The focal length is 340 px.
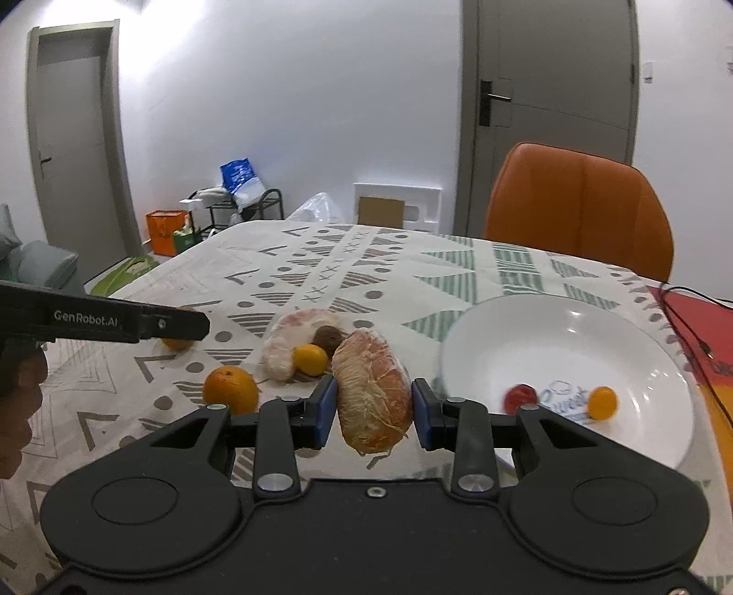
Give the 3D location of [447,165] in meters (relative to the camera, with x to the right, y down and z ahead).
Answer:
(0.353, -0.680, 1.585)

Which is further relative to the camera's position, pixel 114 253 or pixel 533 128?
pixel 114 253

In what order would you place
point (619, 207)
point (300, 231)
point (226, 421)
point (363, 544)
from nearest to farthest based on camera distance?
point (363, 544) → point (226, 421) → point (300, 231) → point (619, 207)

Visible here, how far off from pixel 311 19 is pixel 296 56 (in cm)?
23.5

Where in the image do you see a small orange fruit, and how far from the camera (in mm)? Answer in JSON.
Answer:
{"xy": [601, 402], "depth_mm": 201}

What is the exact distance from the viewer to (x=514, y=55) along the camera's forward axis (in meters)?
1.196

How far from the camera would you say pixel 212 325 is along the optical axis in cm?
31.7

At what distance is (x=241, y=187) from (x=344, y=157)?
62.0 cm

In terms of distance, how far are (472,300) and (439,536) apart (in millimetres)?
325

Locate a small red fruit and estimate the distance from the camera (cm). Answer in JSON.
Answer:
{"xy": [520, 396], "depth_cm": 21.1}

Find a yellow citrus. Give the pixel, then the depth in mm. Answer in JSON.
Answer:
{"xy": [310, 359], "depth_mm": 259}

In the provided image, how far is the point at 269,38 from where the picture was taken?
1438mm

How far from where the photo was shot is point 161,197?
2.214 metres

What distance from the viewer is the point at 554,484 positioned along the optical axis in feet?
0.168

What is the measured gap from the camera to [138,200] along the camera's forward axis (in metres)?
2.213

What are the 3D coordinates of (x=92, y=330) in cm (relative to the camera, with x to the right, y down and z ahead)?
(-12.8, 1.3, 11.5)

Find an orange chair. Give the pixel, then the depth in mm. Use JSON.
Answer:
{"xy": [580, 206], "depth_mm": 665}

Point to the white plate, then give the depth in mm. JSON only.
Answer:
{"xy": [573, 330], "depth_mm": 274}

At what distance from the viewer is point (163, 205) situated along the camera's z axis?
223.9cm

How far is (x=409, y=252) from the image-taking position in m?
0.463

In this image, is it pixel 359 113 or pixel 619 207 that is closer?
pixel 619 207

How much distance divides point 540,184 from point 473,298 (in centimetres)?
45.7

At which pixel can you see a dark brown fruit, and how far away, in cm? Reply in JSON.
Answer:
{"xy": [328, 338], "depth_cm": 27.8}
